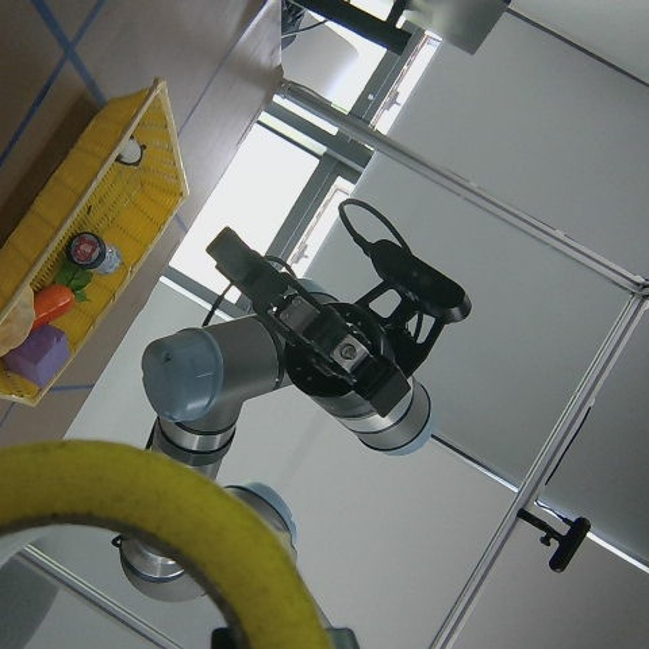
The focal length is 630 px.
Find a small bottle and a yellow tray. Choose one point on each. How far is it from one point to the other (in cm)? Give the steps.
Small bottle: pixel (89, 250), depth: about 85.2 cm
Yellow tray: pixel (125, 203), depth: about 93.4 cm
Offset across the image: about 8.7 cm
Depth offset = 93.4 - 85.2 = 8.2 cm
Distance = sqrt(offset across the image^2 + depth offset^2) = sqrt(8.7^2 + 8.2^2) = 12.0 cm
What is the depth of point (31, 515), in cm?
13.1
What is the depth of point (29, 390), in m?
0.885
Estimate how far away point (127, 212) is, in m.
0.939
